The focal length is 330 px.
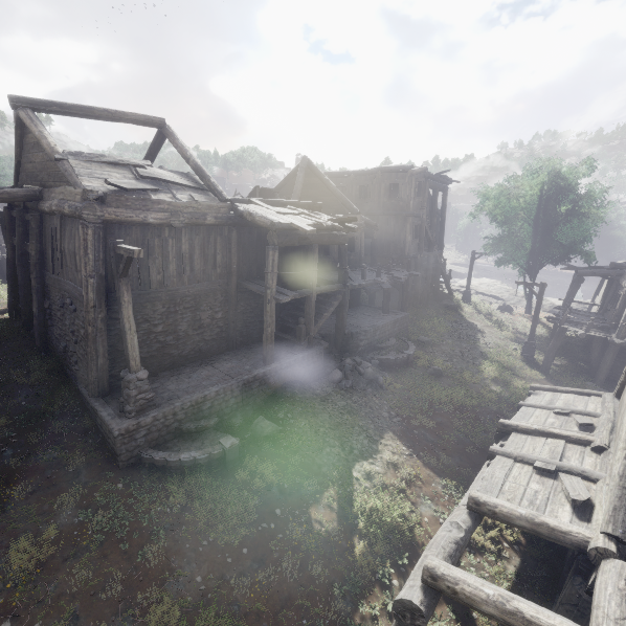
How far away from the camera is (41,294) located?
40.5 feet

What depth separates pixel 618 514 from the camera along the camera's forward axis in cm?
613

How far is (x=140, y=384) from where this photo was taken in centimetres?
923

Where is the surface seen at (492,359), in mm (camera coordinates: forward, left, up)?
(19816, -10457, -2710)

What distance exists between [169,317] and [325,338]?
7.48 metres

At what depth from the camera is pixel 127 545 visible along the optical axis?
719 centimetres

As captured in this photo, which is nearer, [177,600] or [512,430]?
[177,600]

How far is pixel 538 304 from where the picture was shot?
1993cm

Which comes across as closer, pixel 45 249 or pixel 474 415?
pixel 45 249

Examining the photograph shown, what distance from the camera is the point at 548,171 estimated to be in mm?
27671

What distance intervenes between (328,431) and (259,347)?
480 cm

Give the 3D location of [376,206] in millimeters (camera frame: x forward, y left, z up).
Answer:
(23862, -4464, 7533)

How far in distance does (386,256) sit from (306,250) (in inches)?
369

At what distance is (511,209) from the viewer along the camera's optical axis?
93.6 feet

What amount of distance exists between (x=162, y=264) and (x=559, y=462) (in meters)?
12.5

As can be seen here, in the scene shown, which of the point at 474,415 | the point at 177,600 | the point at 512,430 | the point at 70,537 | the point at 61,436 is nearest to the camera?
the point at 177,600

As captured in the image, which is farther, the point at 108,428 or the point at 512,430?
the point at 512,430

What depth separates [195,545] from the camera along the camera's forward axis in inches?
296

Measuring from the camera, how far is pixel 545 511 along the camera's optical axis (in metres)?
6.99

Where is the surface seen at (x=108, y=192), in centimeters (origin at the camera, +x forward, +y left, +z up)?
(974, 604, 357)

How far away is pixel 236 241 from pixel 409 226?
13.9 metres

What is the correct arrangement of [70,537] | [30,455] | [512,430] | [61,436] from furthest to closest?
[512,430], [61,436], [30,455], [70,537]

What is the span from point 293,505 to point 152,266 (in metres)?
8.34
